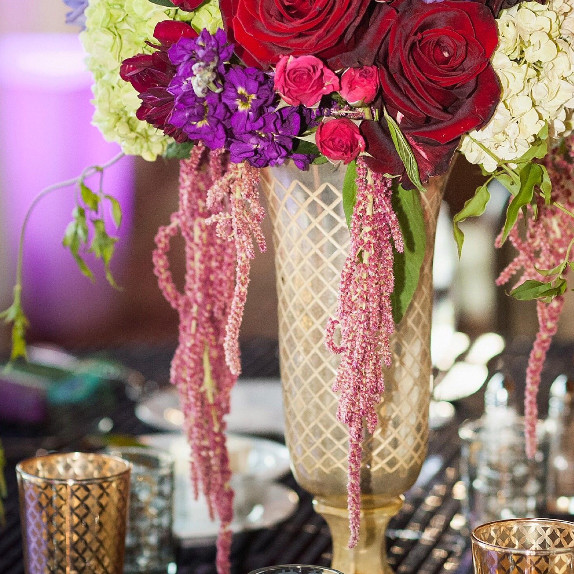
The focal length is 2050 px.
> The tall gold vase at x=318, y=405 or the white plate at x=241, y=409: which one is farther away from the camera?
the white plate
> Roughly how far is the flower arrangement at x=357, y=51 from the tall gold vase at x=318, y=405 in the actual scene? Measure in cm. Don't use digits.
nineteen centimetres
